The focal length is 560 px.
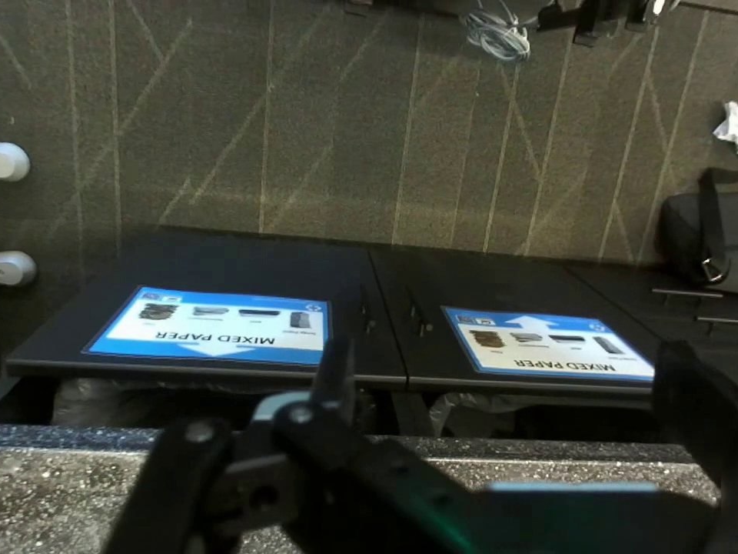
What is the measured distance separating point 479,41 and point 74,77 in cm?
81.0

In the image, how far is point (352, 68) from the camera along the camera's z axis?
1.210 m

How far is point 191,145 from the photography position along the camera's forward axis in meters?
1.234

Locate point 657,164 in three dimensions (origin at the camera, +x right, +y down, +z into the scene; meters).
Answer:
(0.702, -0.274, 1.338)

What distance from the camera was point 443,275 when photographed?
1.112 m

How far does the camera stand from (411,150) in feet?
4.195

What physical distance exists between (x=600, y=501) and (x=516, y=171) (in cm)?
129.5

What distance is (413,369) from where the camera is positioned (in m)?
0.716

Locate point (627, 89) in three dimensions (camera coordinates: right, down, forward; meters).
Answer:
(0.596, -0.432, 1.272)

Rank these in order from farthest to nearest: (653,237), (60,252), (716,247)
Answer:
(653,237), (60,252), (716,247)

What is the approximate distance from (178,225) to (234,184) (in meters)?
0.157

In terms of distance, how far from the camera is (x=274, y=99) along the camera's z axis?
121.7 cm

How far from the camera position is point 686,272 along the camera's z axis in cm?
124.5

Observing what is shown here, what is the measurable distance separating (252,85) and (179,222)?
0.344 metres

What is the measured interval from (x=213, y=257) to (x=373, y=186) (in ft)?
1.360

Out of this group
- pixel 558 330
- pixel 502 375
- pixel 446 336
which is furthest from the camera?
pixel 558 330

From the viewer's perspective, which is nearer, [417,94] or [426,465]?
[426,465]

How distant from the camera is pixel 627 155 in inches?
52.12

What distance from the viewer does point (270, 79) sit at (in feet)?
3.949

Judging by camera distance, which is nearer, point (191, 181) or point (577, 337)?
point (577, 337)

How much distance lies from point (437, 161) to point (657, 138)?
536 millimetres

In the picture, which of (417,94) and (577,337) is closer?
(577,337)

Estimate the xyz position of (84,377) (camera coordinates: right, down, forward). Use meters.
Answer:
(-0.320, 0.114, 0.655)
